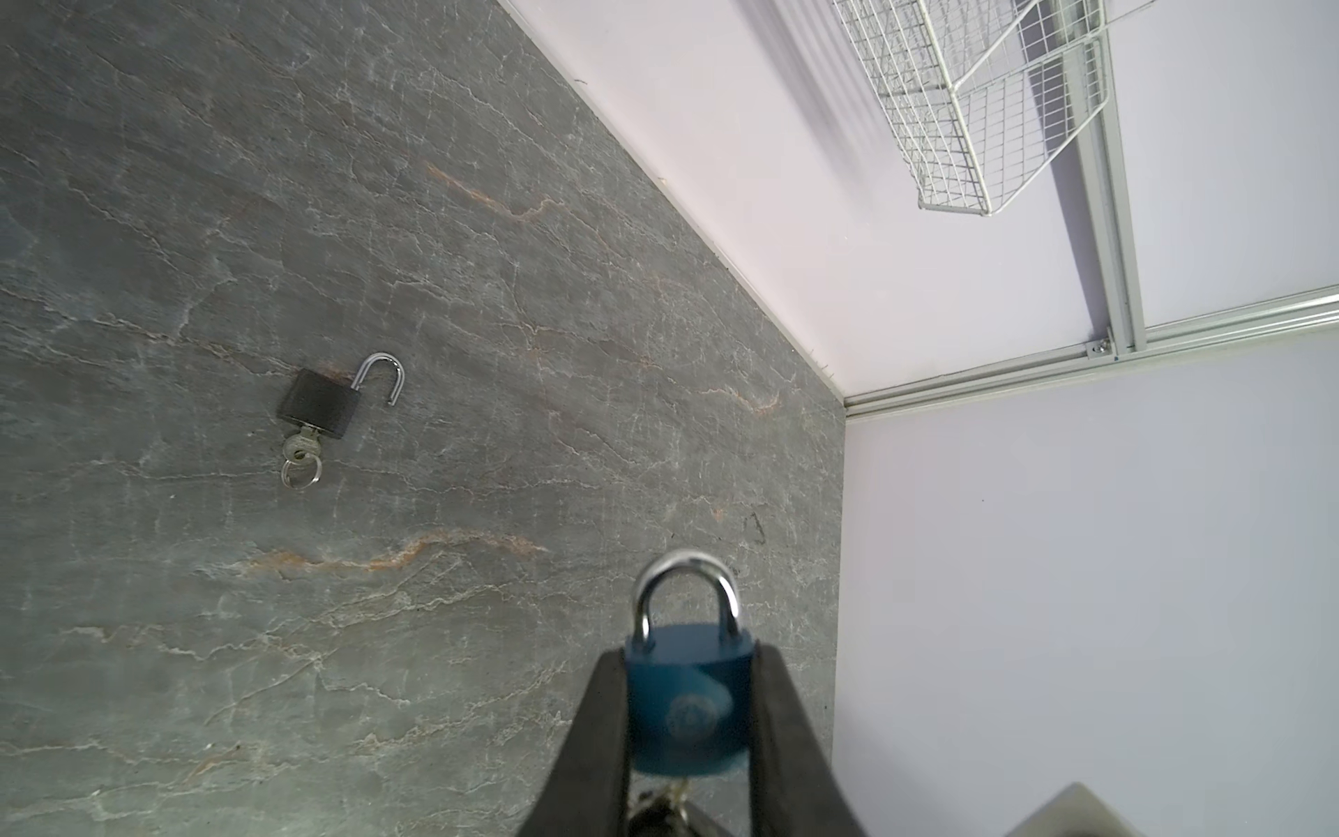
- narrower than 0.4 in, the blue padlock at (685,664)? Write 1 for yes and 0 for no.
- 0
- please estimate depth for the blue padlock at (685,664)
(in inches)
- 3.3 in from the camera.
